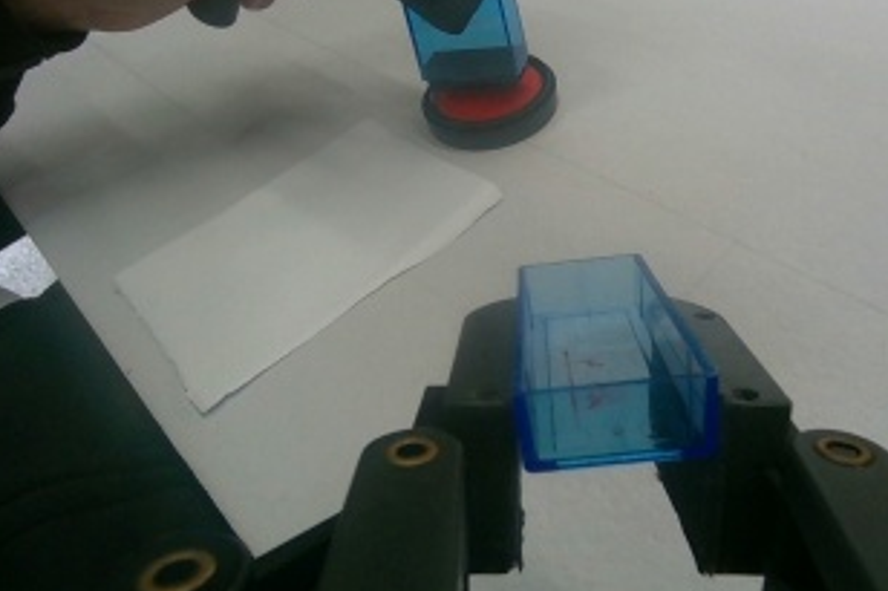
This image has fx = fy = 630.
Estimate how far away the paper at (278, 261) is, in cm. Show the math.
Physical size ≈ 14.7 cm
Opposite edges: (162, 343), (432, 155)
Apparent size = √((432 − 162)² + (343 − 155)²) = 329 px
Distance from the camera = focal length × physical size ÷ apparent size = 630 × 14.7 ÷ 329 = 28.1 cm
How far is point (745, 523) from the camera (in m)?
0.076
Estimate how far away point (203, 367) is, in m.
0.249
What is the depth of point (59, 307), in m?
0.297
